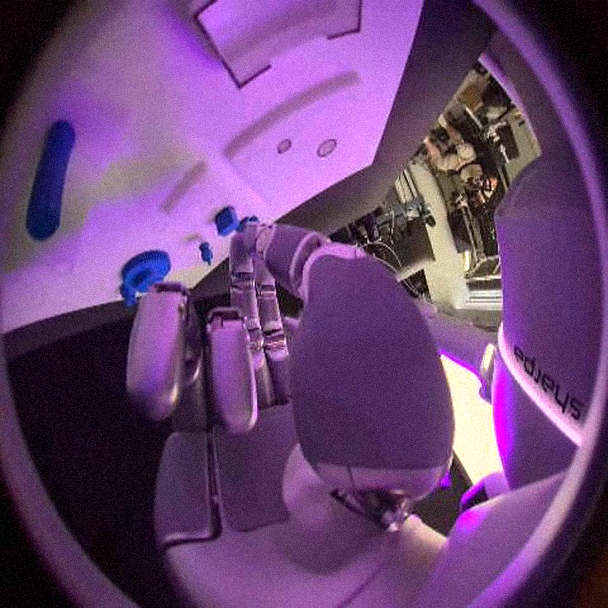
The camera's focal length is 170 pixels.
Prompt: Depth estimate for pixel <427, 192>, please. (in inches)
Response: 78.9

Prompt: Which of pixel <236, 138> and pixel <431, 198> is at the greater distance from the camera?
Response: pixel <431, 198>

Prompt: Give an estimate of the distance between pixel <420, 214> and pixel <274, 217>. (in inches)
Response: 62.2

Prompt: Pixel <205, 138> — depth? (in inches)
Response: 3.2

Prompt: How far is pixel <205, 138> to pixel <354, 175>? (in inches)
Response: 9.1

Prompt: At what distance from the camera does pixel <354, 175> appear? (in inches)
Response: 9.5

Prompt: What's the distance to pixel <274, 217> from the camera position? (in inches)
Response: 9.6

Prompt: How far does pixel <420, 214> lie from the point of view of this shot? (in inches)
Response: 48.4

